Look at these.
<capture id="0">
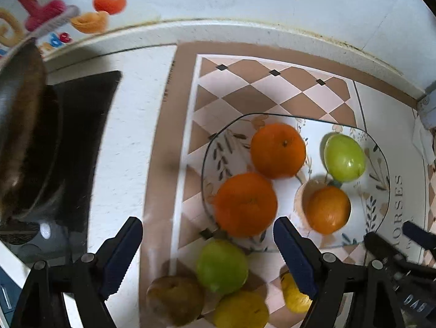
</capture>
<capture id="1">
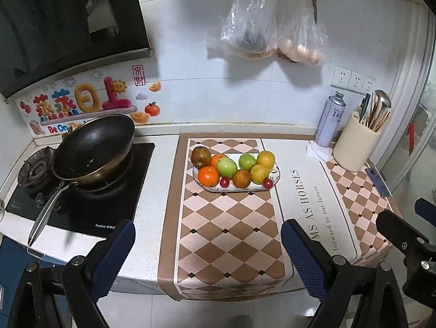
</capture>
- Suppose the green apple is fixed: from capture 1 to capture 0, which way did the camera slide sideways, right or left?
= left
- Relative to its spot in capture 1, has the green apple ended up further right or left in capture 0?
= right
